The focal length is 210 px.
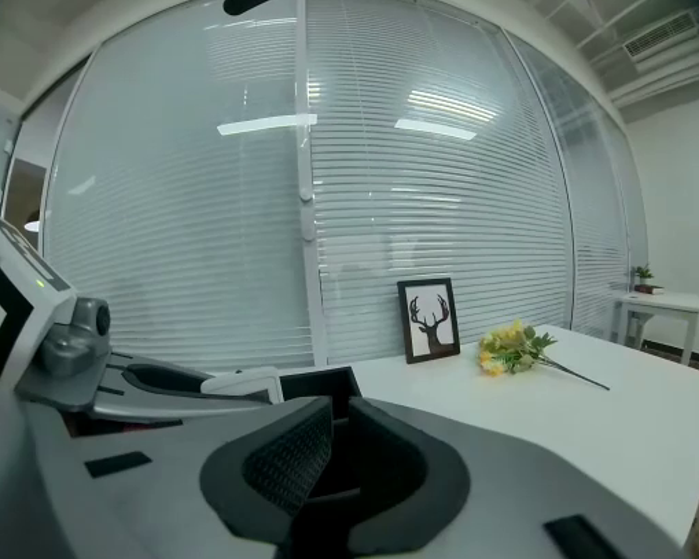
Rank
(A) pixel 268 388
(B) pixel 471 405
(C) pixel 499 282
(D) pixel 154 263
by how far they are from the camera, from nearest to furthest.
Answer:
(A) pixel 268 388 → (B) pixel 471 405 → (D) pixel 154 263 → (C) pixel 499 282

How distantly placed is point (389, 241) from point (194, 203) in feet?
1.664

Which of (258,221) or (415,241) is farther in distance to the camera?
(415,241)

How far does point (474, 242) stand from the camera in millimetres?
561

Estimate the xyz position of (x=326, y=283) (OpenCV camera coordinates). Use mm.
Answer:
(-56, 9, 492)

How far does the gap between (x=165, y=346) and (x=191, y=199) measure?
15.77 inches

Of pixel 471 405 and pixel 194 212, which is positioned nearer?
pixel 471 405

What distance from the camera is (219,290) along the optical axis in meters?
0.455

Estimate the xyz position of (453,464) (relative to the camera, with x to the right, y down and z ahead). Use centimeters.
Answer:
(3.1, 5.3, 4.3)

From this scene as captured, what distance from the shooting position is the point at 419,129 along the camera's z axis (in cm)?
52.7

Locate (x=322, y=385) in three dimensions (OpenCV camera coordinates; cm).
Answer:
(-2.8, 11.0, 19.8)

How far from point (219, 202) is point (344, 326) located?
17.35 inches

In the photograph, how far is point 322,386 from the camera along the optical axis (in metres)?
0.198

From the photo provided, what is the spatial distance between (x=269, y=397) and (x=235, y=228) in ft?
1.493

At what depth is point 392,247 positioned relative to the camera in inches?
20.42

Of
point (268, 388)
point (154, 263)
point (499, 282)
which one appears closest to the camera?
point (268, 388)

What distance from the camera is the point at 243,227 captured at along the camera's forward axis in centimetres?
46.2

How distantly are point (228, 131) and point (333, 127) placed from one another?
0.278 metres

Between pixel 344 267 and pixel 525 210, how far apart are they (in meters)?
0.678

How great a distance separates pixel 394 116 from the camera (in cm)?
51.5

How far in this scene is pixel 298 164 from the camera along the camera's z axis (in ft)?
1.534

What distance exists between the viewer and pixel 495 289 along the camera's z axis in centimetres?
57.8

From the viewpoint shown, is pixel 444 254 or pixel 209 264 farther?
pixel 444 254
